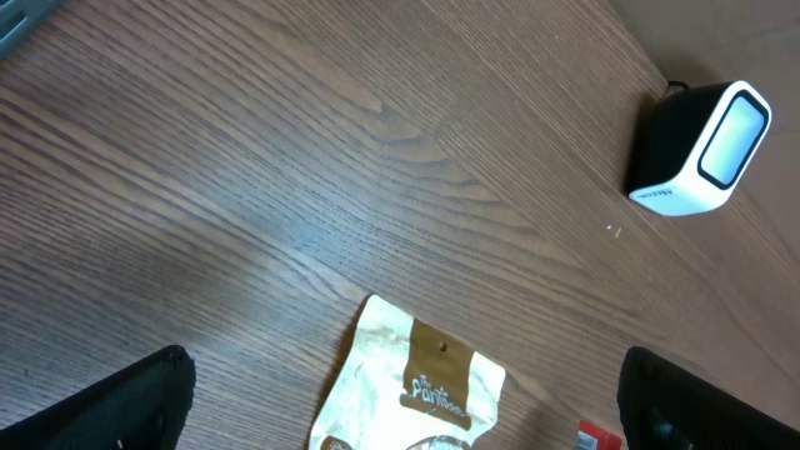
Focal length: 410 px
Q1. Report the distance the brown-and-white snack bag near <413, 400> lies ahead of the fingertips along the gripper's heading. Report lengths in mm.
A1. about 141 mm

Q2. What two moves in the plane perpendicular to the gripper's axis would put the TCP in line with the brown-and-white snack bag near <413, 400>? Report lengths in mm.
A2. 9 mm to the right, 175 mm down

